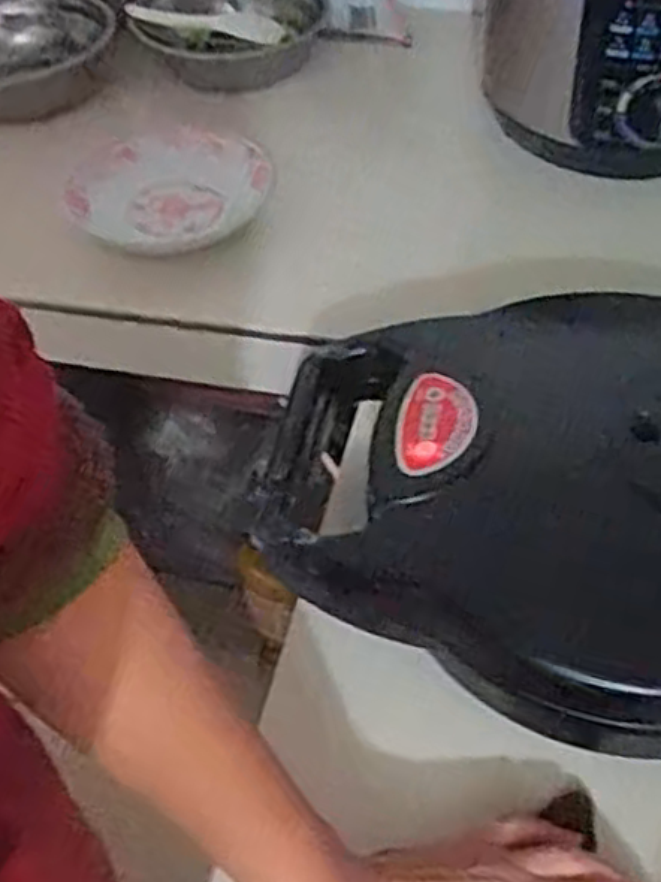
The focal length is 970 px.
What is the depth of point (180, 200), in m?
0.84
